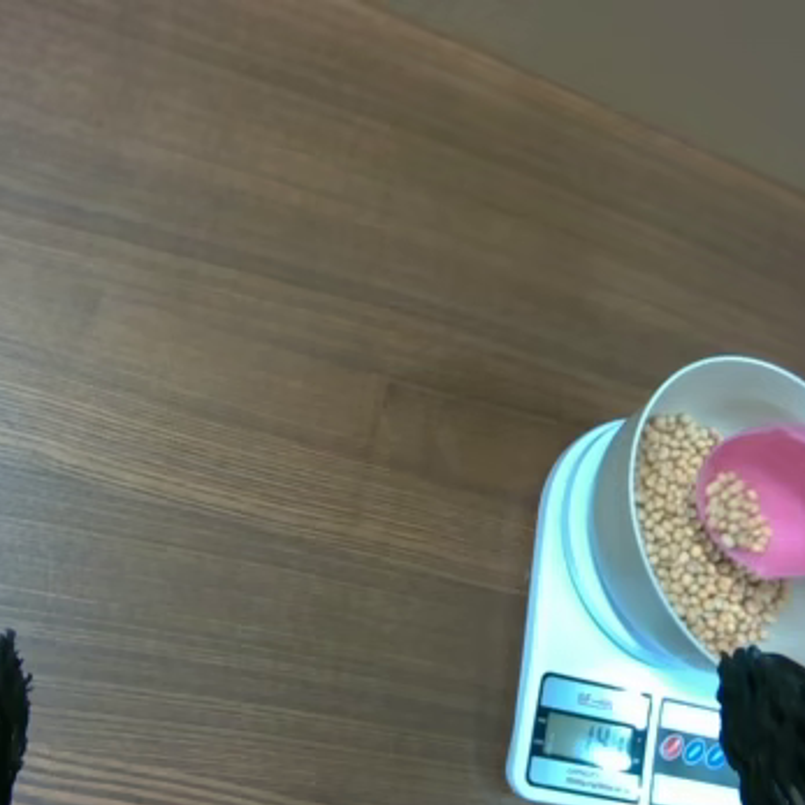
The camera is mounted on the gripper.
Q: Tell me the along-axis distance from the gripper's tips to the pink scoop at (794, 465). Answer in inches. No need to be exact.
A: 10 inches.
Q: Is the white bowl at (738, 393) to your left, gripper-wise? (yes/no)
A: No.
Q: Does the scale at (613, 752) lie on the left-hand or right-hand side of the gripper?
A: Right.
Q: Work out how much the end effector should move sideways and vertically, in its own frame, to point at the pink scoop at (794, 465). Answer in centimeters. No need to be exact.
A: 20 centimeters right; 11 centimeters down.
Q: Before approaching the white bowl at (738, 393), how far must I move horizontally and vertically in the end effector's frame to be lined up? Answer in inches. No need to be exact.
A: 7 inches right; 4 inches down.
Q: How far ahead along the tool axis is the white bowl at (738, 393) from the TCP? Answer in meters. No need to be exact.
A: 0.31 meters.
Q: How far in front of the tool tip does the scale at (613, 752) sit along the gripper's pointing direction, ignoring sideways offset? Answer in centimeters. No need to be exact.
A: 20 centimeters.
